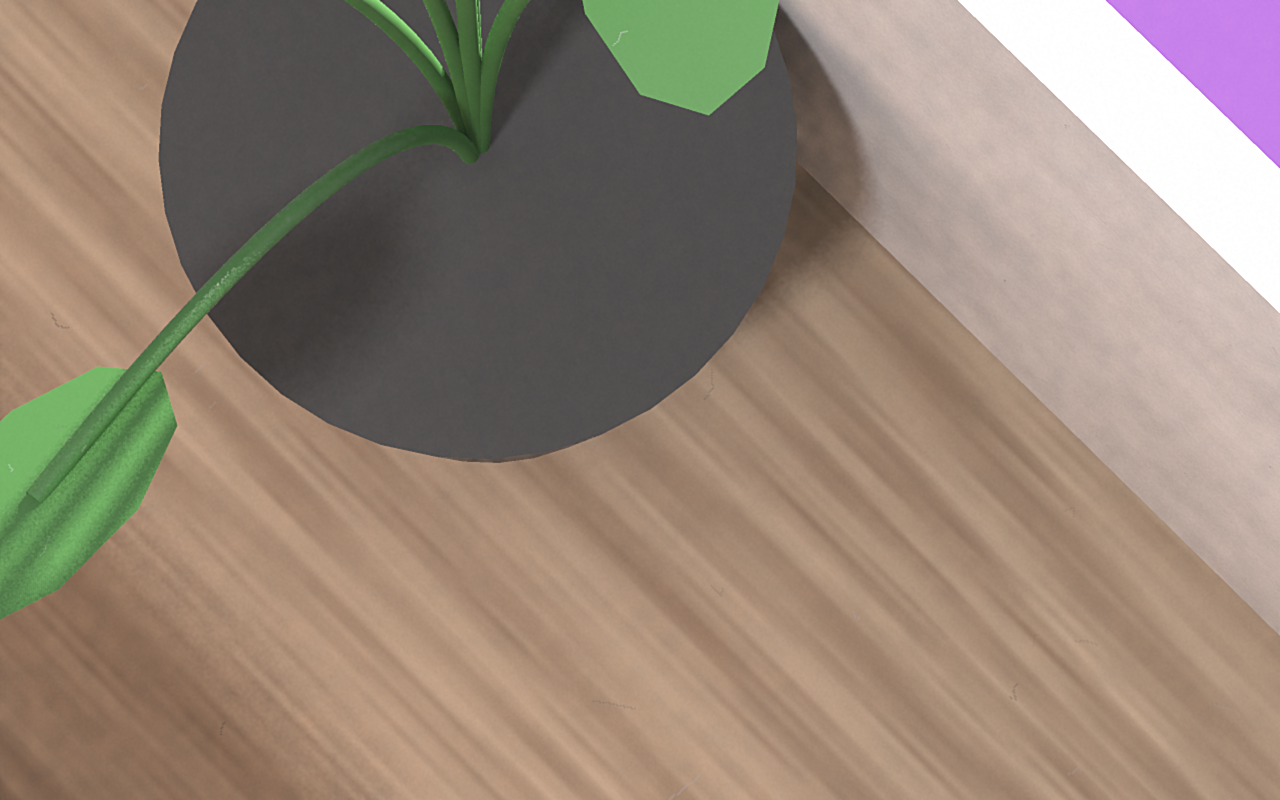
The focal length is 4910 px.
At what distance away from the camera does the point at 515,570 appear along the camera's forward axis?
1.147 m

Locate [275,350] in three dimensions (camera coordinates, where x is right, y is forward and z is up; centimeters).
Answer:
(-7.7, 103.2, 1.0)

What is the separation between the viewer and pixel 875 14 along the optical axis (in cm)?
99.9

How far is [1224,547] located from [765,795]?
0.396ft

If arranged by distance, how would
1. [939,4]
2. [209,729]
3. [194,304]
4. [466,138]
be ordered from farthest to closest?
[209,729] > [466,138] > [939,4] > [194,304]

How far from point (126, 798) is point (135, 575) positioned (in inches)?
2.06

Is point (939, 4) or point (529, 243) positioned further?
point (529, 243)

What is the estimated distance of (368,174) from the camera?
1.039m

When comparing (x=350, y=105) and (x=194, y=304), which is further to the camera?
(x=350, y=105)

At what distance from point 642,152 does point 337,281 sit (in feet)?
0.230

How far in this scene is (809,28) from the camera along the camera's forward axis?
3.454ft

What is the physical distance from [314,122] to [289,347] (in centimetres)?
4.9

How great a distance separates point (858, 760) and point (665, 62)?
31.2cm

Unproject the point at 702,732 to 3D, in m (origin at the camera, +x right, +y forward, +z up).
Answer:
(0.015, 1.140, -0.077)

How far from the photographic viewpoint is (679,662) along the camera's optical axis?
45.01 inches

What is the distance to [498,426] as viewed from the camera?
102.9cm

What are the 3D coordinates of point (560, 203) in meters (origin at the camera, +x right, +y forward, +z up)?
(-0.017, 1.038, 0.042)

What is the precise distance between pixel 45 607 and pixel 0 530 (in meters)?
0.267

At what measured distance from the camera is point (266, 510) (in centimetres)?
114.9

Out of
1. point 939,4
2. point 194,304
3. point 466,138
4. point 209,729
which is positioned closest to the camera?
point 194,304

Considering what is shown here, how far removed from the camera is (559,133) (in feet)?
3.415

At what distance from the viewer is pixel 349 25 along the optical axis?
3.428ft
